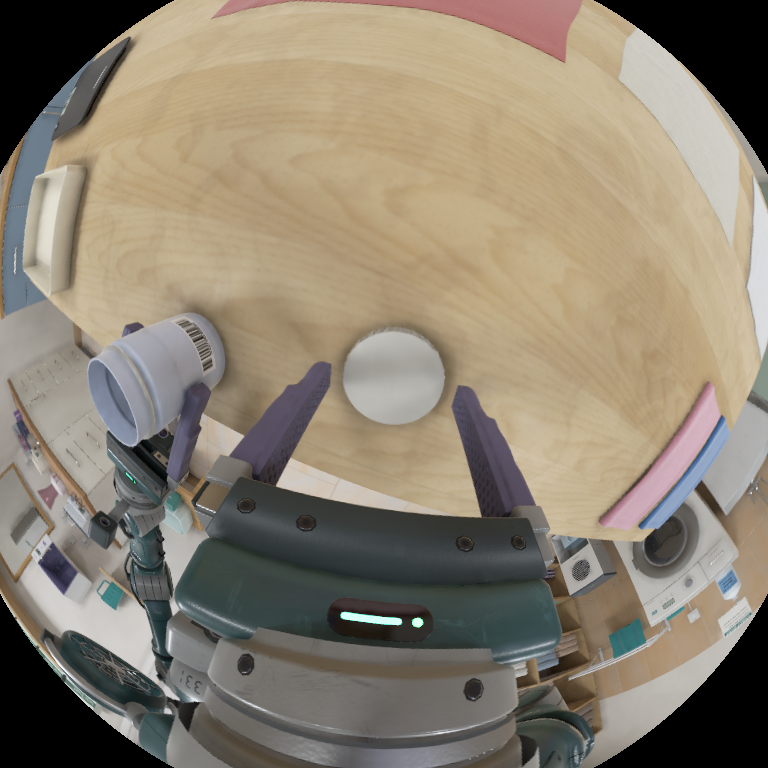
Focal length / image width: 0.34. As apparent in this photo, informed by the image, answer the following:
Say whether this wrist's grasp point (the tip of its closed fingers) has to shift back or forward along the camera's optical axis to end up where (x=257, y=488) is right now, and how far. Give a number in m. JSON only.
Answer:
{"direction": "back", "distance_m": 0.111}

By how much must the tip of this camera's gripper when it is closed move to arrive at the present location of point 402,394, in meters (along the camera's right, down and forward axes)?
(0.006, 0.006, 0.008)

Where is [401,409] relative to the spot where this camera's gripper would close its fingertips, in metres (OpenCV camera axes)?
(0.006, 0.017, 0.013)

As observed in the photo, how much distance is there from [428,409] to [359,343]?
6.5cm

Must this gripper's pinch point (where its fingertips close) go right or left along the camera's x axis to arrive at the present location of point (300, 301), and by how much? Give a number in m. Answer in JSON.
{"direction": "left", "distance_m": 0.062}

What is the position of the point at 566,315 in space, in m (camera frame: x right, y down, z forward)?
(0.132, -0.050, 0.155)

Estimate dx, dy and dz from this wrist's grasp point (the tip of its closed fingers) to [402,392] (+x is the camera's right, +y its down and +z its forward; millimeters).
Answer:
(6, 5, 7)

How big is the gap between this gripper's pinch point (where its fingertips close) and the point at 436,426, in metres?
0.057

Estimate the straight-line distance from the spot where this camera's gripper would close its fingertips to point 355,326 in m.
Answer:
0.047

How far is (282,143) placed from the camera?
4.61 inches

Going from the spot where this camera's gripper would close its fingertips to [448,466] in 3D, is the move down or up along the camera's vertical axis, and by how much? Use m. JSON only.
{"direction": "down", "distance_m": 0.071}

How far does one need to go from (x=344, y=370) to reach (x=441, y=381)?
64 mm

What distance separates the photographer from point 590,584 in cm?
104.2

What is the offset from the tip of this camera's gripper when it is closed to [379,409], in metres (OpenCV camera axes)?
(-0.009, 0.017, 0.014)

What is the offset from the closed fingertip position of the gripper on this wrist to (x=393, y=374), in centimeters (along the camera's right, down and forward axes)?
(0.0, -0.7, 0.2)

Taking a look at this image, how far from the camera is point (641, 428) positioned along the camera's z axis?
0.189m

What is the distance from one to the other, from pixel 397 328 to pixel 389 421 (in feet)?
0.215

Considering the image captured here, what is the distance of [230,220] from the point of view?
0.466 feet

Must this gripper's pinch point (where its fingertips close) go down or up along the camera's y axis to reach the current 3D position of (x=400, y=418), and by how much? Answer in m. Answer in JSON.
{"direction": "down", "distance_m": 0.023}

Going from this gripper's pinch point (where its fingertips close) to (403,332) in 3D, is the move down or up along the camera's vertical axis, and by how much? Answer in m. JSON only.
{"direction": "up", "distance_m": 0.032}
